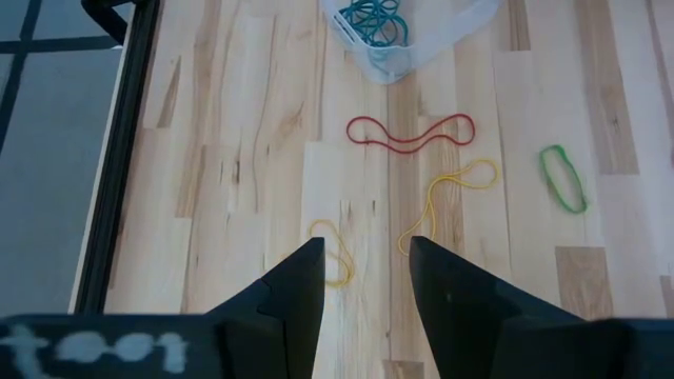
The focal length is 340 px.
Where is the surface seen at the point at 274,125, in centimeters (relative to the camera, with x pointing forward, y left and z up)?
(41.4, 7.9, 8.2)

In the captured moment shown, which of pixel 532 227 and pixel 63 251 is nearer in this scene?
pixel 532 227

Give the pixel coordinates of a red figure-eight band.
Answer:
[405,145]

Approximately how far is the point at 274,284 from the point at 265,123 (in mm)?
367

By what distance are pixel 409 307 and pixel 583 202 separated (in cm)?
20.9

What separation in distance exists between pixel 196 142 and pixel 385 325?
309 millimetres

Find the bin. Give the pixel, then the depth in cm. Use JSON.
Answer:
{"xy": [405, 42], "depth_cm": 41.6}

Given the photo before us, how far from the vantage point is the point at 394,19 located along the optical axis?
1.390 ft

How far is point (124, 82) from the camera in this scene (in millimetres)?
444

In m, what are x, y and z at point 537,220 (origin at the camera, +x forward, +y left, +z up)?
(0.348, -0.204, -0.028)

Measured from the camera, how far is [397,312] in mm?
345

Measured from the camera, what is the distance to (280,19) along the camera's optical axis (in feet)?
1.476

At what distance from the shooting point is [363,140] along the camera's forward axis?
393 mm

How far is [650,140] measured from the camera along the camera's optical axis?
0.351m

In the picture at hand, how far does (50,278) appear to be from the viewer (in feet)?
4.364

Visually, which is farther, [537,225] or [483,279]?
[537,225]

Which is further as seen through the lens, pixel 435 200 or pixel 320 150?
pixel 320 150

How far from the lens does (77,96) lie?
1.530m

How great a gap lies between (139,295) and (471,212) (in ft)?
1.247
